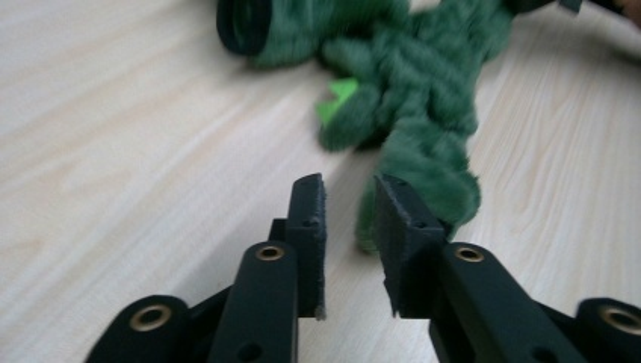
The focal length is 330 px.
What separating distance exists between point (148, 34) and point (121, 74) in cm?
3.8

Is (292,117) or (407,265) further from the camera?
(292,117)

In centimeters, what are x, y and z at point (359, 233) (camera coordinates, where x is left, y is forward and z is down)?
(-1.7, 14.6, 2.3)

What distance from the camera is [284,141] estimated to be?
17.5cm

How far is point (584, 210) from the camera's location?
189mm

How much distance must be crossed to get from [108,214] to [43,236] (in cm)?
2.3

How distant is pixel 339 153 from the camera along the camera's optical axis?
177 mm

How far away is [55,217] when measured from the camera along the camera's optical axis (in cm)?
13.3

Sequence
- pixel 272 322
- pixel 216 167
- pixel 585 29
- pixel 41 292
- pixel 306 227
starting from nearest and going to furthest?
pixel 272 322 < pixel 306 227 < pixel 41 292 < pixel 216 167 < pixel 585 29

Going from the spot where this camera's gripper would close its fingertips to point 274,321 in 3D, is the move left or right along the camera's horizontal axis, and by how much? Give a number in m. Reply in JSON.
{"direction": "left", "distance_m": 0.017}

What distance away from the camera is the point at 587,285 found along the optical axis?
163mm

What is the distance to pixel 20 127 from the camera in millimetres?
151

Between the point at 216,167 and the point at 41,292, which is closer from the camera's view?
the point at 41,292

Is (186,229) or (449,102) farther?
(449,102)

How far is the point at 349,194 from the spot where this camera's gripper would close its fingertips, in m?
0.05

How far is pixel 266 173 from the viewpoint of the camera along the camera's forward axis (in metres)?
0.16

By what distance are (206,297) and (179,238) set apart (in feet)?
0.09

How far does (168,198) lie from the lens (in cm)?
14.6

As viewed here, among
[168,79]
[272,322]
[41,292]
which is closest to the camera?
[272,322]

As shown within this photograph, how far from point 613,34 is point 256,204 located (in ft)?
1.25

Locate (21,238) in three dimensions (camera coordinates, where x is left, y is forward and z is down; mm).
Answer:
(116, 127, 22)

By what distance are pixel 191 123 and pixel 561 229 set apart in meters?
0.21

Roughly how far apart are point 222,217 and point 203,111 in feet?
0.21

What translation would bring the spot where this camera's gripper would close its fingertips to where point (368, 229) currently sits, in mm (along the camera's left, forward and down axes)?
(-11, 26, 13)

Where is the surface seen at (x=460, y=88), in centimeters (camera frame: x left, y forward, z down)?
(-7.7, 18.0, -5.1)

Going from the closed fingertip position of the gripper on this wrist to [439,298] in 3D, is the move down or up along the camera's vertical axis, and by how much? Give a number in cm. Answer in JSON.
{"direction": "down", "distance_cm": 1.9}

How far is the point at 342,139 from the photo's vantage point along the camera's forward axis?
0.17m
